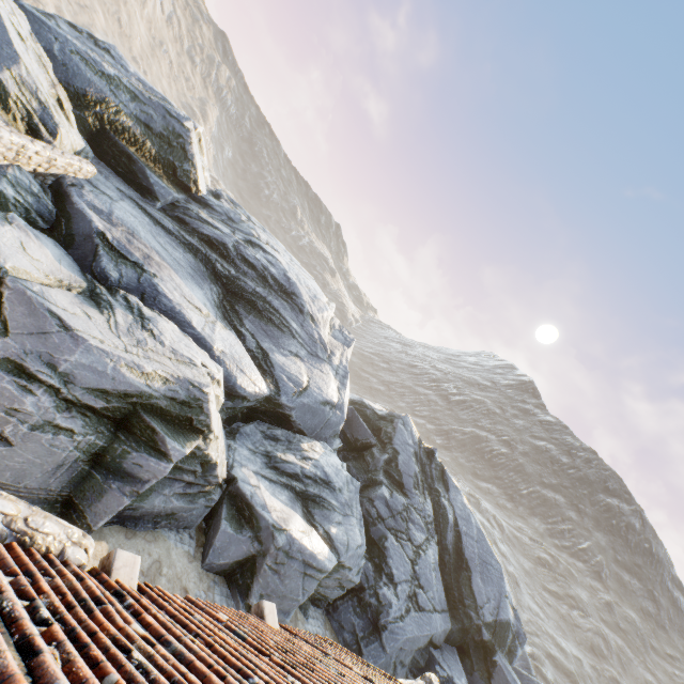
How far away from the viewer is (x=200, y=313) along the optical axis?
12.2 m

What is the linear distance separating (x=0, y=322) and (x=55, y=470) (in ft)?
9.29

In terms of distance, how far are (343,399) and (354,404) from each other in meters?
8.23

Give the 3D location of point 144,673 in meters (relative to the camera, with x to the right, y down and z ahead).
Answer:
(-1.27, 2.14, 2.20)

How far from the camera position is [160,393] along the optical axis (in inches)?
291

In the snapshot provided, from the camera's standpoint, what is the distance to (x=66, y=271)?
8.79 m

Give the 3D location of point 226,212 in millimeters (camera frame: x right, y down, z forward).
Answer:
(-6580, -7368, 19406)

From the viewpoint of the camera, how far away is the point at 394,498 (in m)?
17.5

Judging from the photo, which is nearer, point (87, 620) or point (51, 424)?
point (87, 620)

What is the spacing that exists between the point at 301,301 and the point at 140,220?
26.4 feet

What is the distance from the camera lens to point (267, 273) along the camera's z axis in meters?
17.4

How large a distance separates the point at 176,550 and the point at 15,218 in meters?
9.33

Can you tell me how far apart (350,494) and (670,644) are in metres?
89.6

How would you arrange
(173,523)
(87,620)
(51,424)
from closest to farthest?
1. (87,620)
2. (51,424)
3. (173,523)

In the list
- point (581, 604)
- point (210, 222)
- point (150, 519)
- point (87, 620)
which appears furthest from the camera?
point (581, 604)

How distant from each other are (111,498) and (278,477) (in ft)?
20.2

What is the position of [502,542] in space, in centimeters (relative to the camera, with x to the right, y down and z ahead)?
(2469, 3076, 5250)

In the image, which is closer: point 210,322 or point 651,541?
point 210,322

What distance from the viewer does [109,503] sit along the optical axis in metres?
6.96

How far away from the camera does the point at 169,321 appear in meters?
10.1

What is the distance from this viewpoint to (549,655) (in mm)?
35500

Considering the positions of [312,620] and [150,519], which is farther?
[312,620]

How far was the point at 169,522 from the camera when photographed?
365 inches
